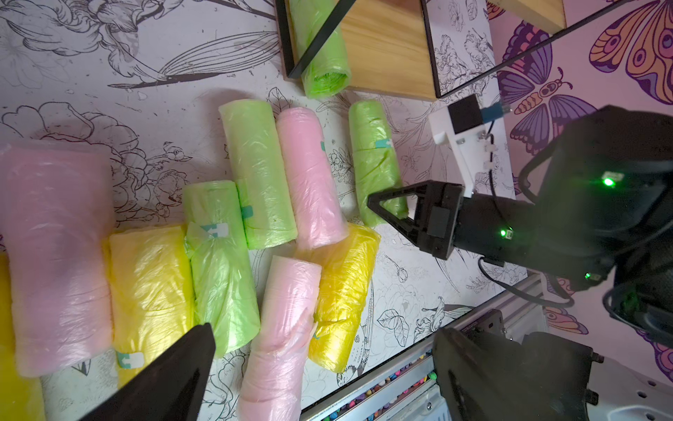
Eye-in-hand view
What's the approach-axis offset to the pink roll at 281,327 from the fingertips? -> About 8.4 cm along the axis.
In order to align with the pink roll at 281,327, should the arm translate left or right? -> Left, that's it.
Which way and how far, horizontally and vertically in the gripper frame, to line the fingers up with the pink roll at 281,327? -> You'd move 4.1 cm to the left and 10.2 cm down.
